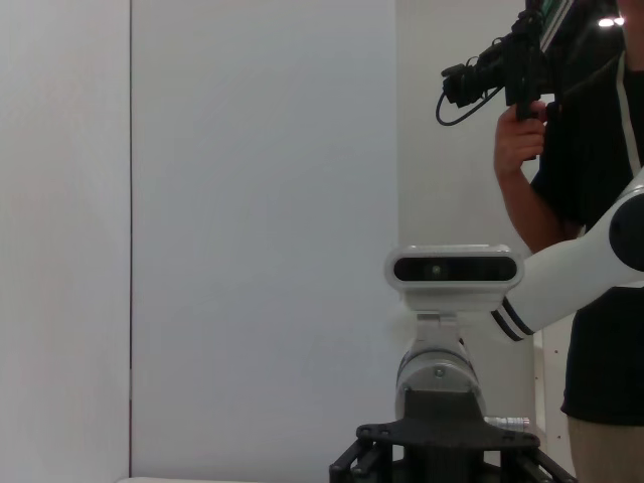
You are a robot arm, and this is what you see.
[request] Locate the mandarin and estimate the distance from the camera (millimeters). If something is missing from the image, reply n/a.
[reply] n/a
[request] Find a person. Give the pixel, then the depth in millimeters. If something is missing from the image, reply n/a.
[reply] (594, 201), 856 mm
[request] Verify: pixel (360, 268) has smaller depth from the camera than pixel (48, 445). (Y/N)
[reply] N
